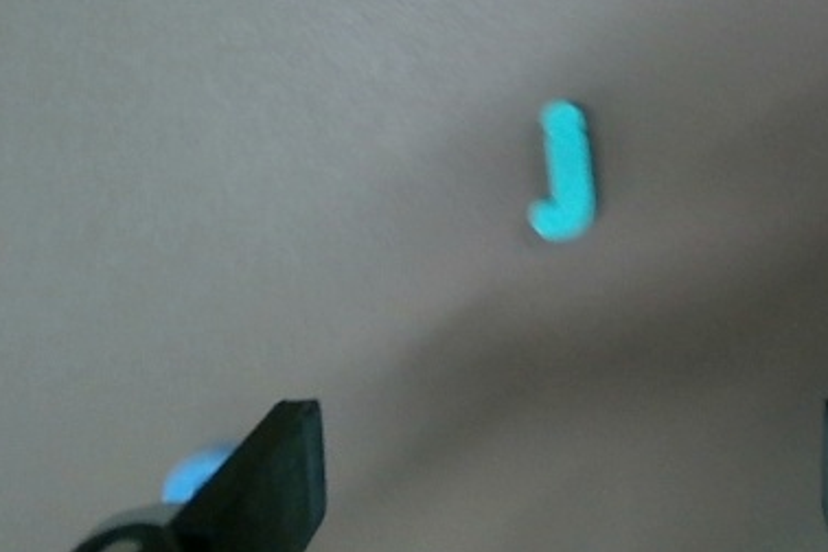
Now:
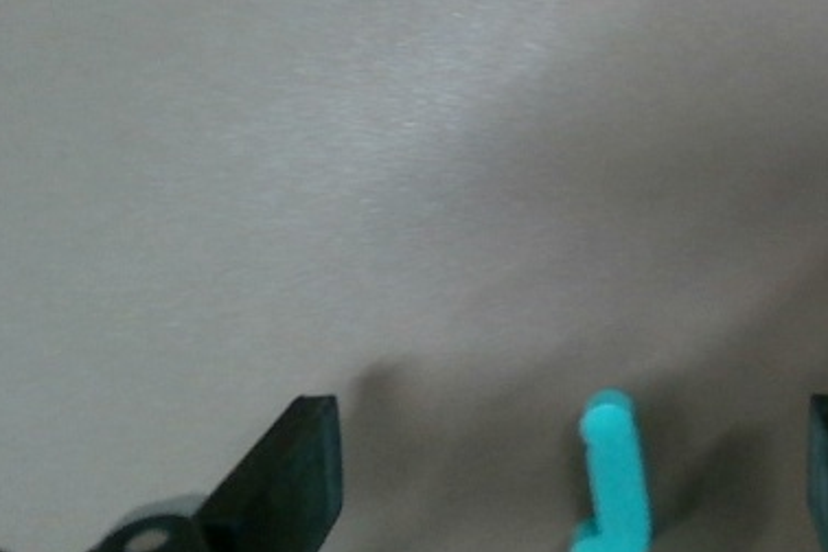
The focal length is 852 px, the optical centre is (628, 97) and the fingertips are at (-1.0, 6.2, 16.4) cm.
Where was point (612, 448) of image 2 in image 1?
[566, 138]
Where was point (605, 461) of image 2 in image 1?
[561, 149]
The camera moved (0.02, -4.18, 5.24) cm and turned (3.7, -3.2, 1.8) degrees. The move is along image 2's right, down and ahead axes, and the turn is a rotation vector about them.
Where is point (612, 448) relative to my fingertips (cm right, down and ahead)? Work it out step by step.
In image 1: (566, 138)
Lens distortion: small
Without the rotation = (566, 138) rotated by (-3.7, 3.2, -1.8) degrees = (616, 194)
Disparity in y = 194 - 448 = -254 px
Pixels from centre = 194 - 97 = 97 px
Depth = (focal length * move down - pixels from centre * move ahead) / disparity = (852 * (-4.18) - 97 * 5.24) / (-254) = (-3561.36 - 508.28) / (-254) = -4069.64 / (-254) = 16.0 cm
Right of the camera = (x - centre x) * depth / focal length = (612 - 628) * 16.0 / 852 = -0.3 cm
Down from the camera = (y - centre y) * depth / focal length = (448 - 97) * 16.0 / 852 = 6.6 cm
From the fingertips = (right, down, depth) - fingertips = (-0.3, 6.6, 16.0) - (-1.0, 6.2, 16.4) = (0.7, 0.4, -0.4) cm
Between the fingers? yes
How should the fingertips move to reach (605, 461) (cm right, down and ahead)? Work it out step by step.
In image 1: (561, 149)
Lens distortion: small
Without the rotation = (561, 149) rotated by (-3.7, 3.2, -1.8) degrees = (611, 206)
Disparity in y = 206 - 461 = -255 px
Pixels from centre = 206 - 97 = 109 px
Depth = (focal length * move down - pixels from centre * move ahead) / disparity = (852 * (-4.18) - 109 * 5.24) / (-255) = (-3561.36 - 571.16) / (-255) = -4132.52 / (-255) = 16.2 cm
Right of the camera = (x - centre x) * depth / focal length = (605 - 628) * 16.2 / 852 = -0.4 cm
Down from the camera = (y - centre y) * depth / focal length = (461 - 97) * 16.2 / 852 = 6.9 cm
From the fingertips = (right, down, depth) - fingertips = (-0.4, 6.9, 16.2) - (-1.0, 6.2, 16.4) = (0.6, 0.7, -0.2) cm
Between the fingers? yes
